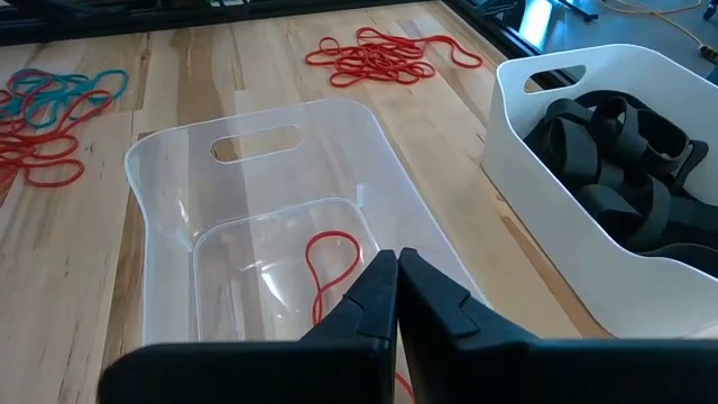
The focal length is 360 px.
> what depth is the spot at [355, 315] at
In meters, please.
0.064m
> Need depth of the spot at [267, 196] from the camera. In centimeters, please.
28.0cm
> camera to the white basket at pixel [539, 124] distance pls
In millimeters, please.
294mm
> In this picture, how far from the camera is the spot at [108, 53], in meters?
0.424m
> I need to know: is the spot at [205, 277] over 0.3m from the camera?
no
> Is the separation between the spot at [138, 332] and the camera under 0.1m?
no
